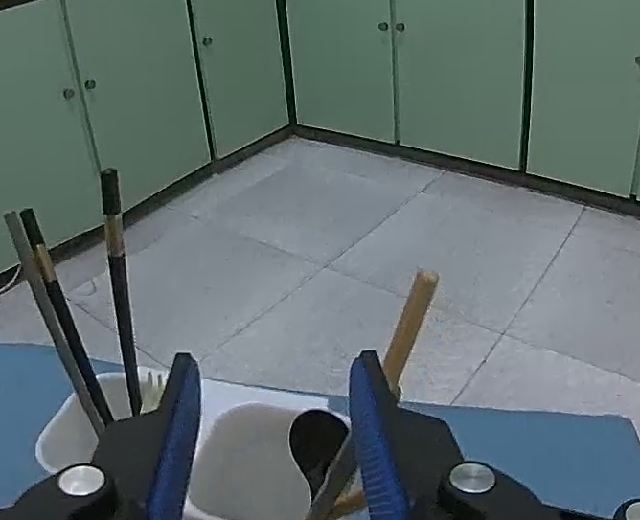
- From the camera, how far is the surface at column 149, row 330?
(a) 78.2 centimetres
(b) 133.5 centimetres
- b
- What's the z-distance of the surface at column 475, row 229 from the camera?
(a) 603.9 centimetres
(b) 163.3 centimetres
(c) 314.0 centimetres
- b
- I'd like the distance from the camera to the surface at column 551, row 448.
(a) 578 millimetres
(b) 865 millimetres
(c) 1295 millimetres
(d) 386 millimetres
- d
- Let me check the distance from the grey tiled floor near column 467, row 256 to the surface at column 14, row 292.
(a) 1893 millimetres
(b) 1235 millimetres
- b
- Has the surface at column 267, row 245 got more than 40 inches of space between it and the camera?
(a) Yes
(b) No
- a
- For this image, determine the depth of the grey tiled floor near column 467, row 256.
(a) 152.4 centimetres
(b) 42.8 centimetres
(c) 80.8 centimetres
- a
